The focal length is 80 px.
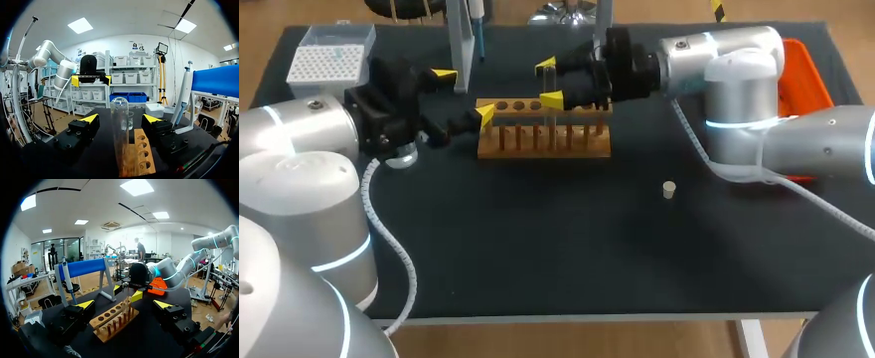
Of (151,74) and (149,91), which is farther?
(149,91)

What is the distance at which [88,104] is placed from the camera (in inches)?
84.93

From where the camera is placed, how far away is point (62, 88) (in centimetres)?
33.9

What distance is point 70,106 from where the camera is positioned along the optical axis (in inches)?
85.38

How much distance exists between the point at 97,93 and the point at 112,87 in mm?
506

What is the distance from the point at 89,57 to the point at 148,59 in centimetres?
168.7

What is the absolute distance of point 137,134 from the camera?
0.185m

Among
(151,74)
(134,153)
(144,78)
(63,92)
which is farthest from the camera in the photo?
(63,92)

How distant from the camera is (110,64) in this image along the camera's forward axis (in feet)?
6.779

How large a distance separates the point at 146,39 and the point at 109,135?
107.78 inches

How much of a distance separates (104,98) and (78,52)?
2095mm

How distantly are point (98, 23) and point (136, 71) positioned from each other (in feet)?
5.836

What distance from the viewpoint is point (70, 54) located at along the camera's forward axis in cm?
254.5

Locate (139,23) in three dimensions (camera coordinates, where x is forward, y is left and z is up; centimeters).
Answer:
(162.3, -52.6, 177.7)

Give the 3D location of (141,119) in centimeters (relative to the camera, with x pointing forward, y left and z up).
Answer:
(44.3, -12.5, -20.1)

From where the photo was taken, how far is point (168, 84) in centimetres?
214.2

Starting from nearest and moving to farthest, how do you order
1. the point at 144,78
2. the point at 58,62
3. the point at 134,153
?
the point at 134,153 < the point at 58,62 < the point at 144,78

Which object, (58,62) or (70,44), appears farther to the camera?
(70,44)

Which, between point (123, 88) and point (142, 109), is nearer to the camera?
point (142, 109)

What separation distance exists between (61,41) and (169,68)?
401.7 cm

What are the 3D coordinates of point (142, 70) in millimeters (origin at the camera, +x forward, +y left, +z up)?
(2098, -584, 468)

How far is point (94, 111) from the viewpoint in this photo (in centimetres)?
60.4

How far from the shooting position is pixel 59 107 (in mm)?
2205
